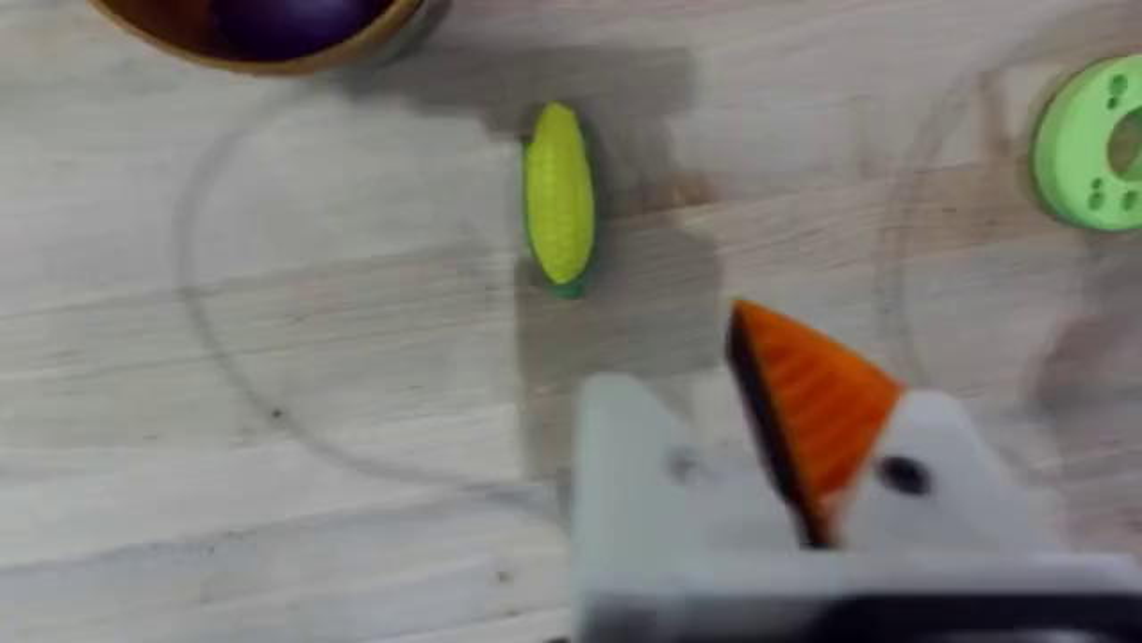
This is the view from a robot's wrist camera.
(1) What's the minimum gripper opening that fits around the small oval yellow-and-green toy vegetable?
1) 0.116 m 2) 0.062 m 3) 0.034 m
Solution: 3
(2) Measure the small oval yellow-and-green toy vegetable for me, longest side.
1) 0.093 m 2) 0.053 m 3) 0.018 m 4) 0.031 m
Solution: 1
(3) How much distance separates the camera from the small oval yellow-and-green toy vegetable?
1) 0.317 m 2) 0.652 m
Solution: 1
